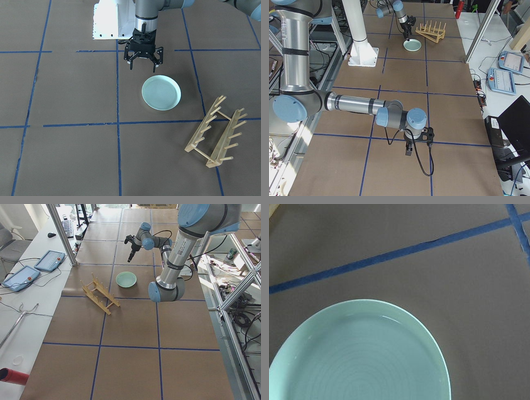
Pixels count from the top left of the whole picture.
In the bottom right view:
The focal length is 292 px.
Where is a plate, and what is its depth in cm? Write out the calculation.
Location: (357, 365)
Edge pixels: (275, 357), (443, 357)
Size in the image = 443 − 275 = 168 px
Real size ≈ 17.3 cm
Distance from the camera = focal length × real size / size in the image = 292 × 17.3 / 168 = 30.1 cm
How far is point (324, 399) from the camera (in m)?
0.295
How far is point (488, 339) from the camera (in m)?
0.292
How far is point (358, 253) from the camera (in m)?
0.346
